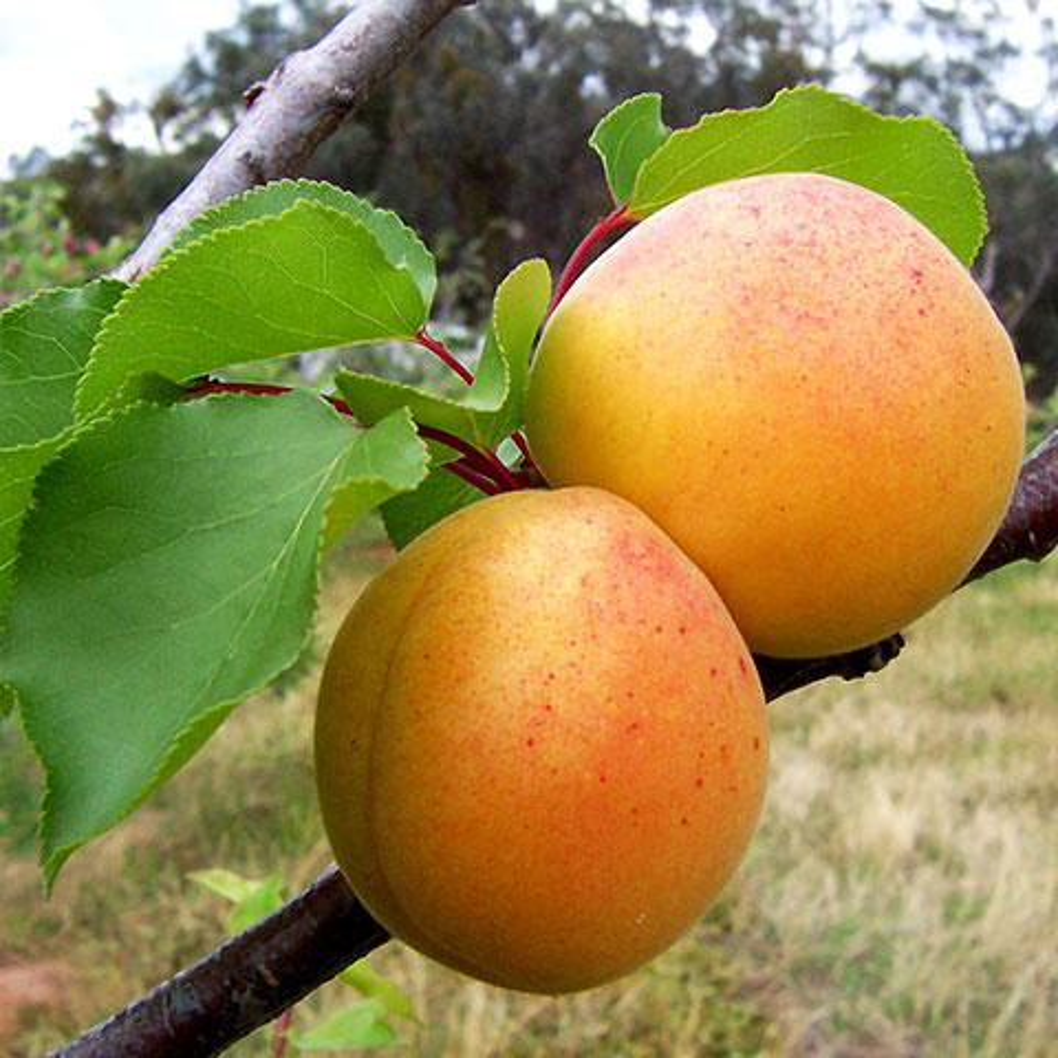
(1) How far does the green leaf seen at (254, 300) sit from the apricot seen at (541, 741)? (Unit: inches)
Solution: 2.2 inches or so.
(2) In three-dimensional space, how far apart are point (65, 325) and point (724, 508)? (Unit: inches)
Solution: Best guess: 3.2 inches.
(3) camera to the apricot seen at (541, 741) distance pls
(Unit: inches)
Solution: 7.3 inches or so.
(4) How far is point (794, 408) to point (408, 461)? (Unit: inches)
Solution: Roughly 1.7 inches in a straight line.
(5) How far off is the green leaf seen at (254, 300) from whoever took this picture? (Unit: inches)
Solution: Roughly 7.6 inches from the viewpoint.
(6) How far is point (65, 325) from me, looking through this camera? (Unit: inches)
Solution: Point (65, 325) sits about 8.5 inches away.
